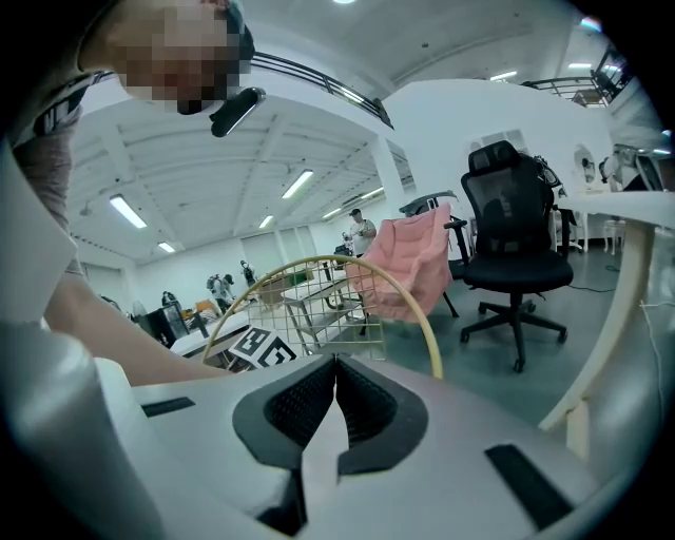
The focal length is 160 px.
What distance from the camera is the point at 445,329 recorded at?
0.983 meters

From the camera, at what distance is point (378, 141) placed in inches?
87.18

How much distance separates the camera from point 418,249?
3.809ft

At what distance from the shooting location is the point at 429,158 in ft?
7.820

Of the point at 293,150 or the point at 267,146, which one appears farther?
the point at 293,150

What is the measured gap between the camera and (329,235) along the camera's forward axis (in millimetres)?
5736

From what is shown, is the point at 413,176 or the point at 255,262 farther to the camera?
the point at 255,262

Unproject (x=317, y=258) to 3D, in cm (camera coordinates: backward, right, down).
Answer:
(-41.6, -5.3, -3.8)

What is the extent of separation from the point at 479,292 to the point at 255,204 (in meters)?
4.985

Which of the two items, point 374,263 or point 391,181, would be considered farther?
point 391,181

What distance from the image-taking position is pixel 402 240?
1.287 meters

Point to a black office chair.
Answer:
(510, 242)

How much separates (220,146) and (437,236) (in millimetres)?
2820

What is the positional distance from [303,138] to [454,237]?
2.702 m

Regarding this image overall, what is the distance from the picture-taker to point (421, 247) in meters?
1.138

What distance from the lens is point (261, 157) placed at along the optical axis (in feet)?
6.630

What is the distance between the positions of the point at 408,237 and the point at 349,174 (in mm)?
3767

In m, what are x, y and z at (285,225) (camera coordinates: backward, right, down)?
(-5.168, -1.808, -1.654)
